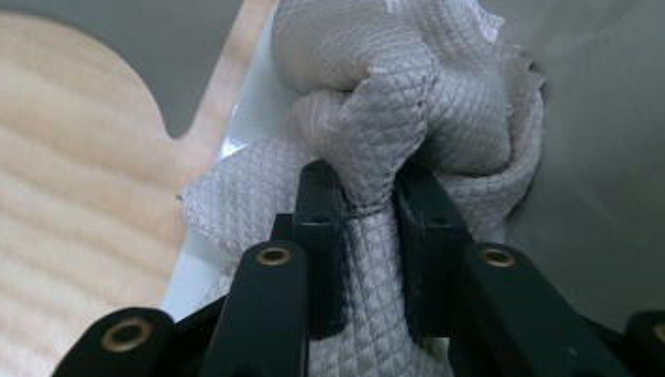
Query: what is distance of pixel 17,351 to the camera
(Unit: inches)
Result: about 3.9 inches
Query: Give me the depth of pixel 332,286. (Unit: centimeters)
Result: about 7.4 centimeters
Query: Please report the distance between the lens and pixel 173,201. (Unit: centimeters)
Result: about 11.5 centimeters
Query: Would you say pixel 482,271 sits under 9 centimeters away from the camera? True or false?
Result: true
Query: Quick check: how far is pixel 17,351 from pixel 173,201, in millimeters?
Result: about 51 millimeters
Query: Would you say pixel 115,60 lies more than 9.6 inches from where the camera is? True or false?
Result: false
